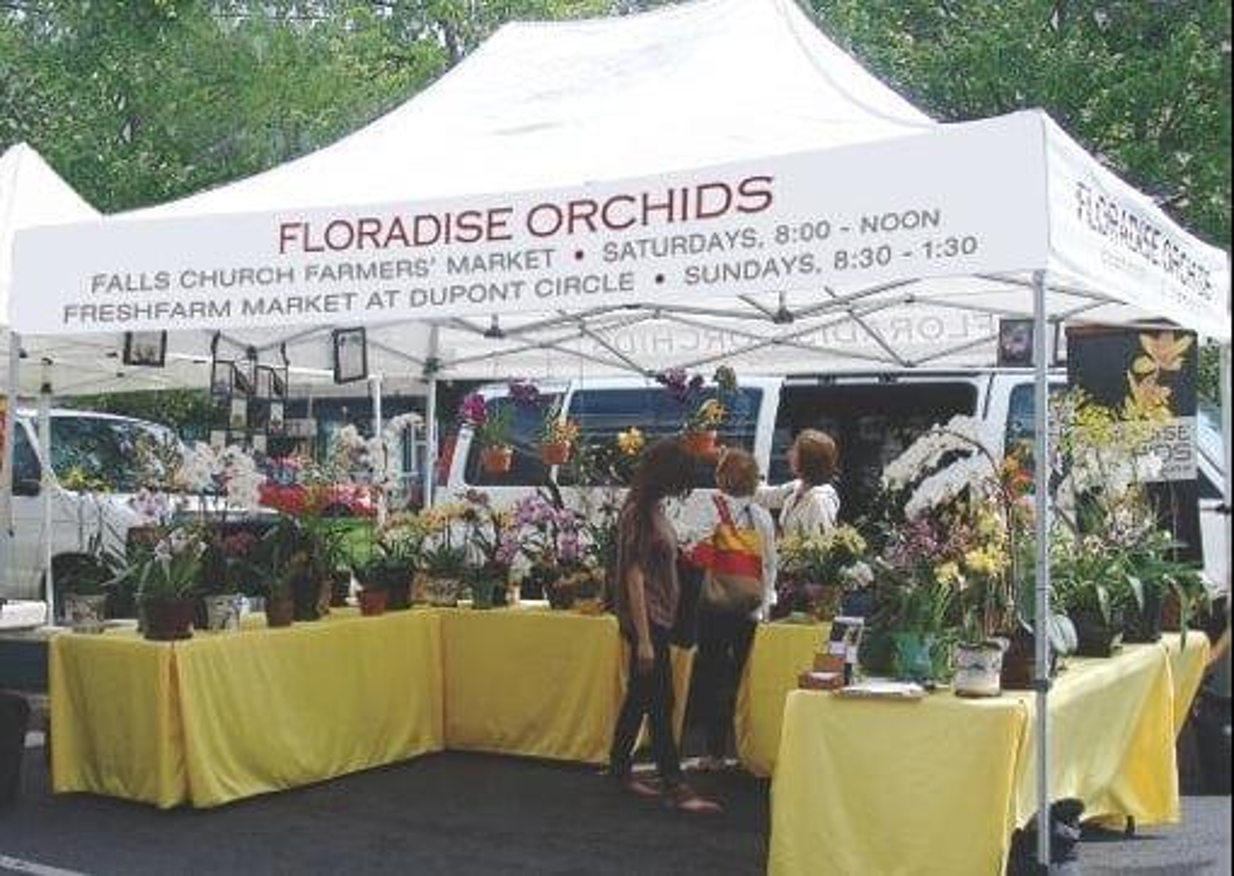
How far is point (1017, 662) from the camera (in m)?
5.008
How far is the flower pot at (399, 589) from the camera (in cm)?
757.4
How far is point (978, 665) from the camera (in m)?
4.789
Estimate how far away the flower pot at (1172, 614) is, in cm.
659.2
